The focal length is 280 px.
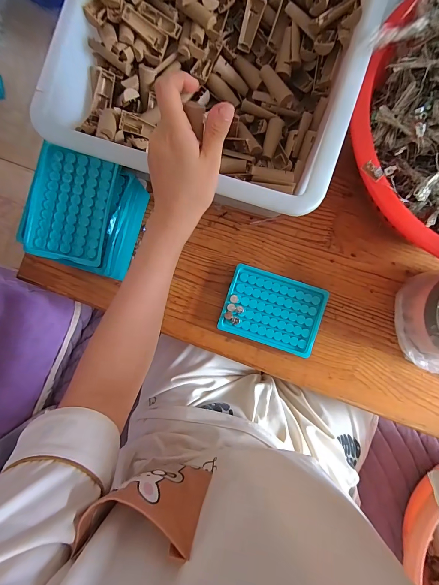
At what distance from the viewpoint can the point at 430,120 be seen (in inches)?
11.62

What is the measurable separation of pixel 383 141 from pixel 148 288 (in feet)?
0.96

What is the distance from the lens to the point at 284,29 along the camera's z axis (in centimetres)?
35.1

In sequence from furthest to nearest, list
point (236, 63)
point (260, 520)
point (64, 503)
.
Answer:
point (236, 63), point (260, 520), point (64, 503)

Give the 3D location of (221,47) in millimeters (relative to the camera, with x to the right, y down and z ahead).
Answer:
(2, -297, 363)

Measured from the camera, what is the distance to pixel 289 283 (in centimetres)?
39.3

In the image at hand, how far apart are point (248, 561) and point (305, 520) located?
0.200ft

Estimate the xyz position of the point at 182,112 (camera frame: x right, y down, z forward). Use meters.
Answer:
(-0.030, -0.148, 0.244)

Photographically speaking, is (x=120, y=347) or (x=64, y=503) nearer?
(x=64, y=503)

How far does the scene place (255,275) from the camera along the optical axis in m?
0.40

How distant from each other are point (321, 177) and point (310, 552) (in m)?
0.33

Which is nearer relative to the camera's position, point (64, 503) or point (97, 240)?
point (64, 503)

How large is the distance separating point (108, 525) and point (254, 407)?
0.758ft

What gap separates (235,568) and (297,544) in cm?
5.5

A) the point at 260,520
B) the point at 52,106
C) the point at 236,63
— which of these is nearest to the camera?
the point at 260,520

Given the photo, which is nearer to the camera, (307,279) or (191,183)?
(191,183)

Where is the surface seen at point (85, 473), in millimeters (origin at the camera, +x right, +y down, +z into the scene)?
(-108, 147, 224)

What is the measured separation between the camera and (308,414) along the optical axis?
0.42 metres

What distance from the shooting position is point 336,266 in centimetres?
40.4

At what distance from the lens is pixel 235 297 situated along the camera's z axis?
39.2cm

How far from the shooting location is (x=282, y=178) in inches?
12.99

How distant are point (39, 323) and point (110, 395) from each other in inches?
9.17

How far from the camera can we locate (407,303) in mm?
371
